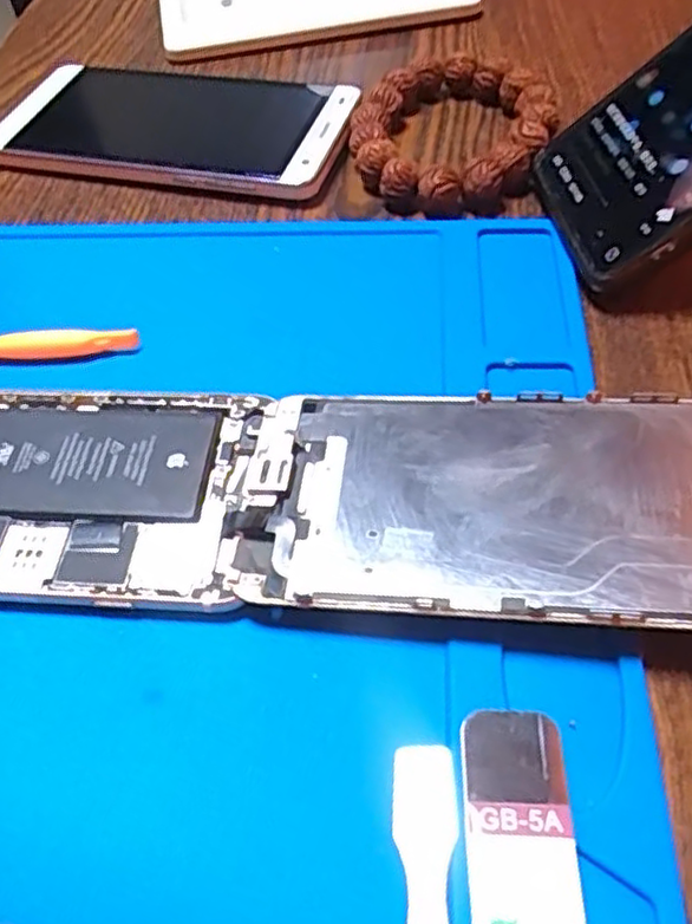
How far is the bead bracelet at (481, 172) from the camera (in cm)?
30.0
